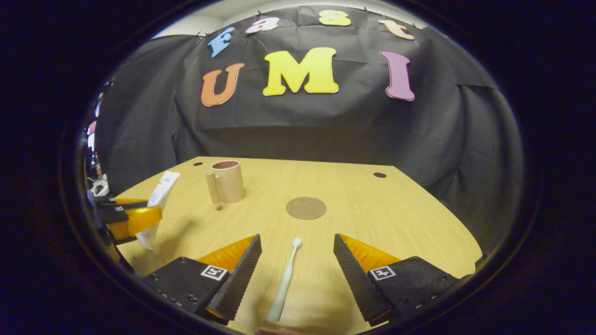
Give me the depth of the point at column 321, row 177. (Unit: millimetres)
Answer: approximately 510 millimetres
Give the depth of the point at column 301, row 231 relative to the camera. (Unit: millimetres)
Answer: approximately 249 millimetres
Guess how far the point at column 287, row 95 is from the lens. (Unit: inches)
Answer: approximately 24.3 inches
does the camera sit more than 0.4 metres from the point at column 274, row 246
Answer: no
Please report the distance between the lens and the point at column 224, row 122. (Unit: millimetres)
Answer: approximately 707 millimetres
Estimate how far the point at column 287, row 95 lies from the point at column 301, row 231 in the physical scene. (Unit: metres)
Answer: approximately 0.647 metres
